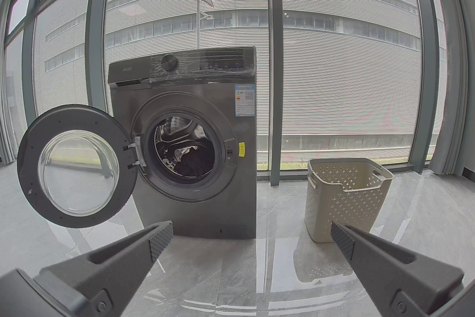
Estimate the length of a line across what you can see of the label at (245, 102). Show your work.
Real size ≈ 10.7 cm
Edge pixels: (245, 84), (245, 116)
Size in pixels = 116 - 84 = 32 px
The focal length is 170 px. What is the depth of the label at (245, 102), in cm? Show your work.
Distance = focal length * real size / size in pixels = 170 * 10.7 / 32 = 56.8 cm
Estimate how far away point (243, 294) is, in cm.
48.2
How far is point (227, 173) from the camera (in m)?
0.64
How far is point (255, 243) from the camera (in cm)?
72.6
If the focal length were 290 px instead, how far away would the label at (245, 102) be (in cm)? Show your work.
Distance = focal length * real size / size in pixels = 290 * 10.7 / 32 = 97.0 cm
